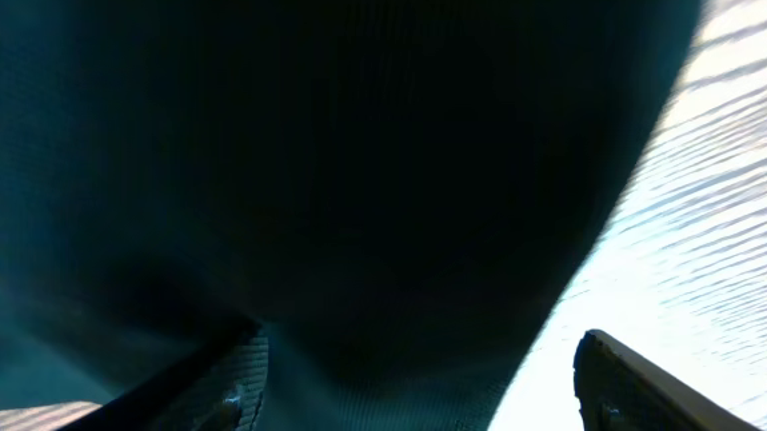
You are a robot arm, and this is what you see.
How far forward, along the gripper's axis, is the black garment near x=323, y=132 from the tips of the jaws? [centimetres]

3.1

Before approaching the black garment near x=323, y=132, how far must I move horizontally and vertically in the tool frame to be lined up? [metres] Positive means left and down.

(0.024, -0.039)

